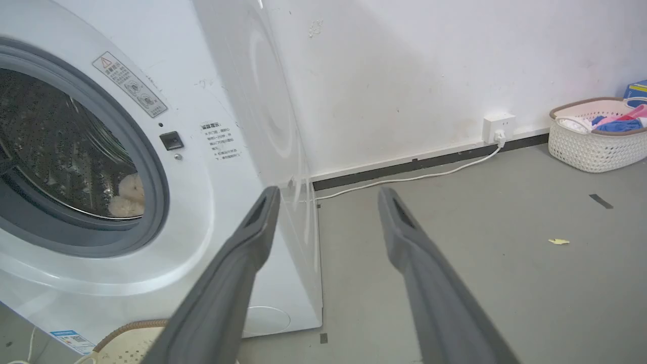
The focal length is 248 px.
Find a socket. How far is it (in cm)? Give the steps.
Position in the image: (498, 126)
Edge pixels: (482, 128), (514, 128)
Apparent size = 514 - 482 = 32 px
Real size ≈ 10.8 cm
Depth = focal length × real size / apparent size = 248 × 10.8 / 32 = 83.7 cm
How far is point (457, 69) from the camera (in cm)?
76.8
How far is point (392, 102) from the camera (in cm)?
81.4
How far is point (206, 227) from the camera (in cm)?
37.8
